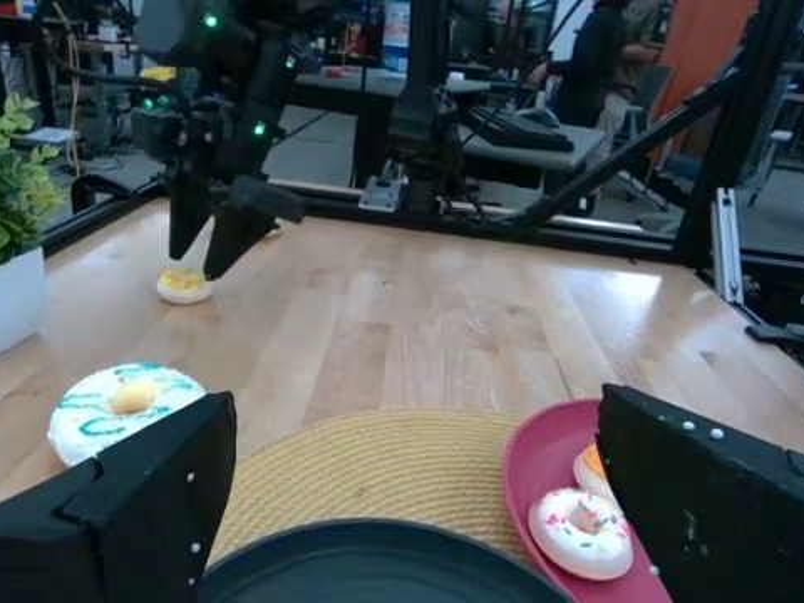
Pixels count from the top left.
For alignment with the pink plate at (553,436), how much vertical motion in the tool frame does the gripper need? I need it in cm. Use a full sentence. In the gripper's frame, the pink plate's up/down displacement from the approach line is 13.9 centimetres down.
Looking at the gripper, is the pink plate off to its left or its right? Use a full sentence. The lateral correction needed for the pink plate is to the right.
